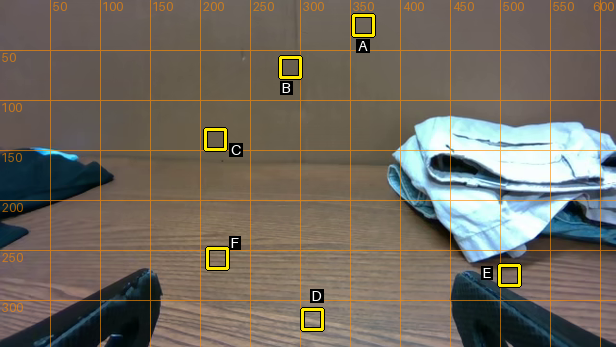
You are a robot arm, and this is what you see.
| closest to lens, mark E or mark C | Mark E |
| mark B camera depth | 559 millimetres |
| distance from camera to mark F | 394 millimetres |
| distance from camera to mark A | 506 millimetres |
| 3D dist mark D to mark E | 224 millimetres |
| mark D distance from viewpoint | 305 millimetres |
